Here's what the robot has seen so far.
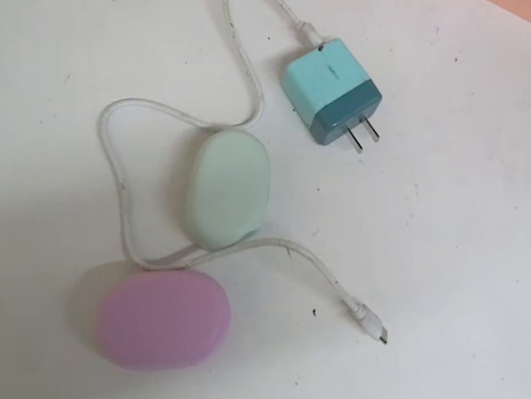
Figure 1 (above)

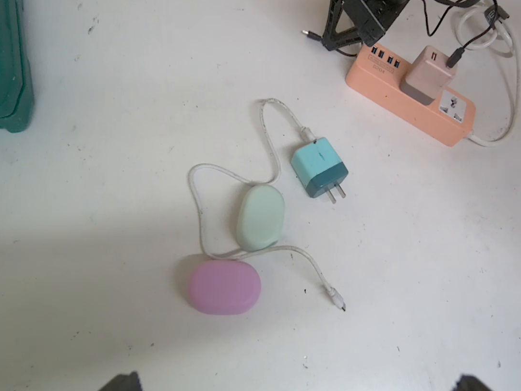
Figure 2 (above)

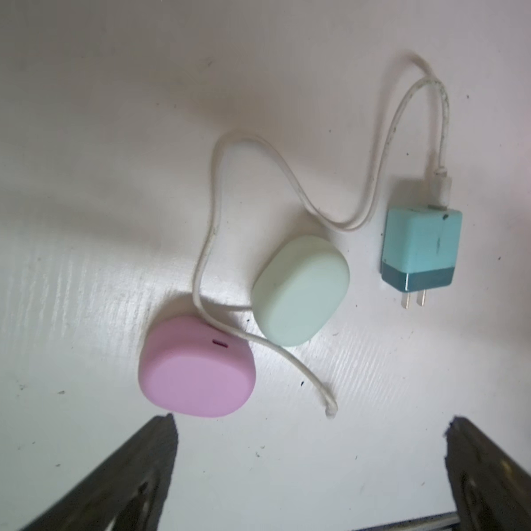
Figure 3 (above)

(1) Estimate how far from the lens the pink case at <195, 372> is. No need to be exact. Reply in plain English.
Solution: The scene depth at the pink case at <195, 372> is 142 mm.
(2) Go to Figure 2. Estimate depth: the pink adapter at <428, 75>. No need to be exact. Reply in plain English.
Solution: The pink adapter at <428, 75> appears at a camera distance of 333 mm.
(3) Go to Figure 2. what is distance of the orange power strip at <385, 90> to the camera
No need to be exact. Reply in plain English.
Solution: The orange power strip at <385, 90> sits 373 mm from the camera.
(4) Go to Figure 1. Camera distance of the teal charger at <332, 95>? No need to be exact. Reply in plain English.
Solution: The scene depth at the teal charger at <332, 95> is 297 mm.
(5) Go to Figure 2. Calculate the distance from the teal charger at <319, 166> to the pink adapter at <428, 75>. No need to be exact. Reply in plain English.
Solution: The Euclidean distance from the teal charger at <319, 166> to the pink adapter at <428, 75> measures 149 mm.
